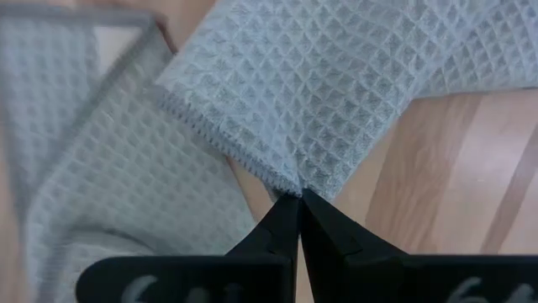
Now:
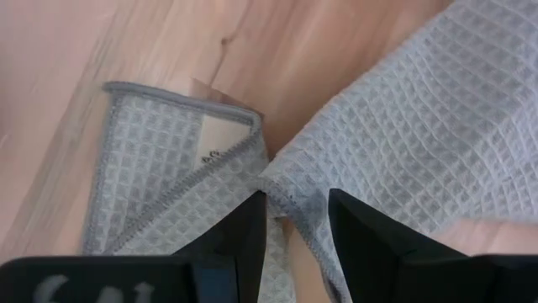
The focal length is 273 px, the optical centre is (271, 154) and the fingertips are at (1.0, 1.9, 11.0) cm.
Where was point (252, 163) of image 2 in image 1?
[155, 68]
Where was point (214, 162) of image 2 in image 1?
[111, 75]
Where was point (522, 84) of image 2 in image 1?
out of view
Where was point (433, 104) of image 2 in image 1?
out of view
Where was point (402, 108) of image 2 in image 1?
out of view
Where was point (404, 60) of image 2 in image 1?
out of view
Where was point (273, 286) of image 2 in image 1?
[220, 201]
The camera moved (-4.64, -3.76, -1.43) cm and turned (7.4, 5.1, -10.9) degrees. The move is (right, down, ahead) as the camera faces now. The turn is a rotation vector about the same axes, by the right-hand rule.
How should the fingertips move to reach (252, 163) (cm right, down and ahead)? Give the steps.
Match in image 1: (155, 68)
Lens distortion: small
Corrected for the turn = (155, 68) rotated by (-7.4, -5.1, 10.9) degrees = (146, 80)
Parallax in x = 146 - 252 = -106 px
Pixels from centre = 146 - 271 = -125 px
Depth = (focal length * move right - pixels from centre * move ahead) / parallax = (273 * (-4.64) - (-125) * (-1.43)) / (-106) = (-1266.72 - 178.75) / (-106) = -1445.47 / (-106) = 13.6 cm
Right of the camera = (x - centre x) * depth / focal length = (252 - 271) * 13.6 / 273 = -0.9 cm
Down from the camera = (y - centre y) * depth / focal length = (163 - 154) * 13.6 / 273 = 0.4 cm
Offset = (right, down, depth) - fingertips = (-0.9, 0.4, 13.6) - (1.0, 1.9, 11.0) = (-1.9, -1.5, 2.6) cm
Between the fingers? no
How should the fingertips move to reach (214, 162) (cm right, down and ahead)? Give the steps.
Match in image 1: (111, 75)
Lens distortion: small
Corrected for the turn = (111, 75) rotated by (-7.4, -5.1, 10.9) degrees = (99, 77)
Parallax in x = 99 - 214 = -115 px
Pixels from centre = 99 - 271 = -172 px
Depth = (focal length * move right - pixels from centre * move ahead) / parallax = (273 * (-4.64) - (-172) * (-1.43)) / (-115) = (-1266.72 - 245.96) / (-115) = -1512.68 / (-115) = 13.2 cm
Right of the camera = (x - centre x) * depth / focal length = (214 - 271) * 13.2 / 273 = -2.8 cm
Down from the camera = (y - centre y) * depth / focal length = (162 - 154) * 13.2 / 273 = 0.4 cm
Offset = (right, down, depth) - fingertips = (-2.8, 0.4, 13.2) - (1.0, 1.9, 11.0) = (-3.8, -1.5, 2.2) cm
Between the fingers? no
